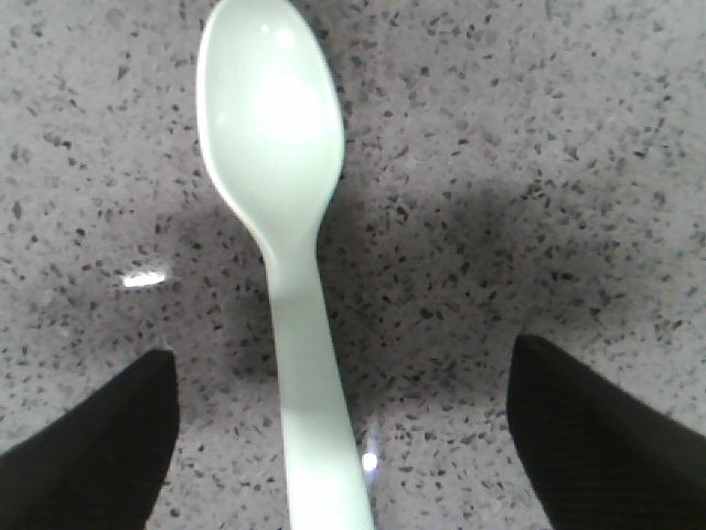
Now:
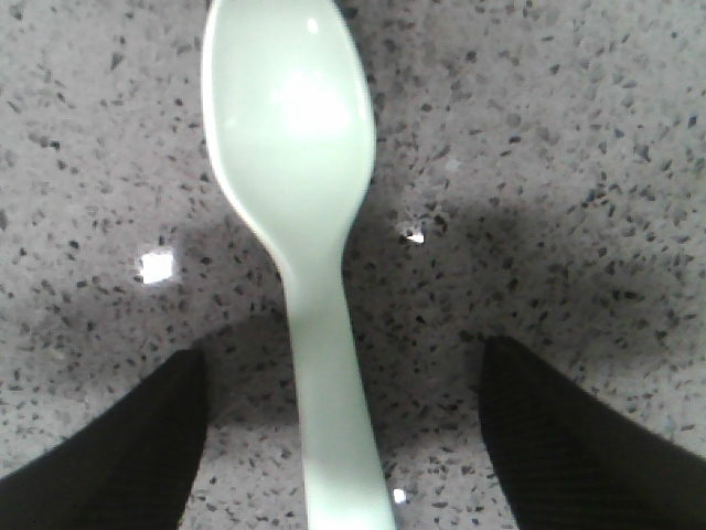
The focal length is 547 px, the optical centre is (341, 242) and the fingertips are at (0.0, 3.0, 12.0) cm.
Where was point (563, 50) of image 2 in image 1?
[501, 66]
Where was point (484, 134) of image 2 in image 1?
[438, 136]
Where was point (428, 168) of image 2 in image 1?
[390, 165]
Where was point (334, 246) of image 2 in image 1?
[309, 231]
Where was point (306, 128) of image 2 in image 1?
[284, 129]
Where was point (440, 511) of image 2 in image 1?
[406, 475]
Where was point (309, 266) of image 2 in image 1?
[288, 249]
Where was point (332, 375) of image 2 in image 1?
[308, 346]
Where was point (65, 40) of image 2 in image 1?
[78, 54]
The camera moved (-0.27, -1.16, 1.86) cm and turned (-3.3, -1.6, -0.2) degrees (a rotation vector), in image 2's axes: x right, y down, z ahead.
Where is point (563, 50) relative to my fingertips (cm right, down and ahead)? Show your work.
In image 1: (501, 66)
Lens distortion: small
Corrected for the turn = (501, 66) rotated by (3.3, 1.6, 0.2) degrees = (522, 29)
Parallax in x = 522 - 563 = -41 px
Pixels from centre = 522 - 341 = 181 px
Depth = (focal length × move right - pixels from centre × move ahead) / parallax = (547 × (-0.27) - 181 × 1.86) / (-41) = (-147.69 - 336.66) / (-41) = -484.35 / (-41) = 11.8 cm
Right of the camera = (x - centre x) × depth / focal length = (563 - 341) × 11.8 / 547 = 4.8 cm
Down from the camera = (y - centre y) × depth / focal length = (50 - 242) × 11.8 / 547 = -4.1 cm
Offset = (right, down, depth) - fingertips = (4.8, -4.1, 11.8) - (0.0, 3.0, 12.0) = (4.8, -7.1, -0.2) cm
Between the fingers? no
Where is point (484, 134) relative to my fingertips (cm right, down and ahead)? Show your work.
In image 1: (438, 136)
Lens distortion: small
Corrected for the turn = (438, 136) rotated by (3.3, 1.6, 0.2) degrees = (456, 103)
Parallax in y = 103 - 134 = -31 px
Pixels from centre = 103 - 242 = -139 px
Depth = (focal length × move down - pixels from centre × move ahead) / parallax = (547 × (-1.16) - (-139) × 1.86) / (-31) = (-634.52 - (-258.54)) / (-31) = -375.98 / (-31) = 12.1 cm
Right of the camera = (x - centre x) × depth / focal length = (484 - 341) × 12.1 / 547 = 3.2 cm
Down from the camera = (y - centre y) × depth / focal length = (134 - 242) × 12.1 / 547 = -2.4 cm
Offset = (right, down, depth) - fingertips = (3.2, -2.4, 12.1) - (0.0, 3.0, 12.0) = (3.2, -5.4, 0.1) cm
Between the fingers? no
